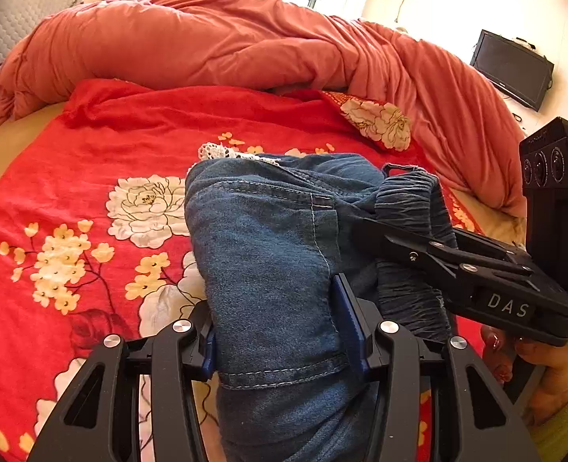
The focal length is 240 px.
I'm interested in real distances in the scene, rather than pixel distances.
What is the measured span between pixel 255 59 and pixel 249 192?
402 millimetres

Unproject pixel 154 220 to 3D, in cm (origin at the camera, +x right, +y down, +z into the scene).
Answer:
(-12.1, -0.9, 20.4)

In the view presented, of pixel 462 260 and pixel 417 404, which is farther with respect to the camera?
pixel 462 260

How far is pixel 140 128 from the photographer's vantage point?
0.31 m

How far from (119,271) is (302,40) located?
50.9 centimetres

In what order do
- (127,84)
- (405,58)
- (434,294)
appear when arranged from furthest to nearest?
(405,58) > (127,84) > (434,294)

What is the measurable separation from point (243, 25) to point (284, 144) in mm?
335

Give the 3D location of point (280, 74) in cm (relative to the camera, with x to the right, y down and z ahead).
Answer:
(-0.7, -30.7, 40.6)

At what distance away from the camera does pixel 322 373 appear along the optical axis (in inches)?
3.06

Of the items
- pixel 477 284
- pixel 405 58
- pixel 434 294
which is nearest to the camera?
pixel 477 284

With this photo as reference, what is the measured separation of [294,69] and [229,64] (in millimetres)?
128

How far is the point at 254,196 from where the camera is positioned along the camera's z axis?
122 millimetres

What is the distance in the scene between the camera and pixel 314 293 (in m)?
0.10

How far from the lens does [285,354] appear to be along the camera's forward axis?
7.7 centimetres

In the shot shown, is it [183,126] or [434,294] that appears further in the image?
[183,126]

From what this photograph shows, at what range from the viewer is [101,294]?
0.14m

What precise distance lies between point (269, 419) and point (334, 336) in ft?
0.14

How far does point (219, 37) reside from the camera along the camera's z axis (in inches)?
14.03

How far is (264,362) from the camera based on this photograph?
7.3 centimetres

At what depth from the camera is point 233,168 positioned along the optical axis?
140 millimetres

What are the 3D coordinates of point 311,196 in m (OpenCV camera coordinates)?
(0.015, -0.019, 0.135)

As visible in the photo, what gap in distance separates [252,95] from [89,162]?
0.31 m

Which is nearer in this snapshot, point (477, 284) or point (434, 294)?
point (477, 284)
